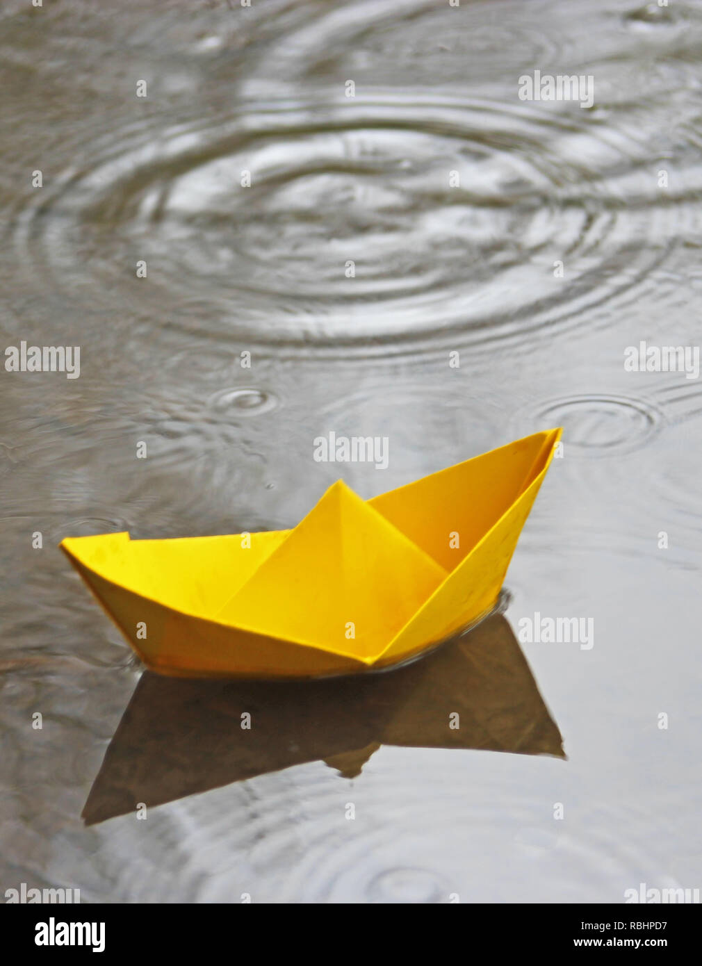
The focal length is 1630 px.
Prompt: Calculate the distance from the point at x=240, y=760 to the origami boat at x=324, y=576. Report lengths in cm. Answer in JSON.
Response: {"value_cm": 7.7}

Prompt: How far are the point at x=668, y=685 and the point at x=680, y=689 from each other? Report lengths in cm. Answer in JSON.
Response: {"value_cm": 0.5}

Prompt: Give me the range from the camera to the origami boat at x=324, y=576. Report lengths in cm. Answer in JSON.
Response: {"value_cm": 63.4}

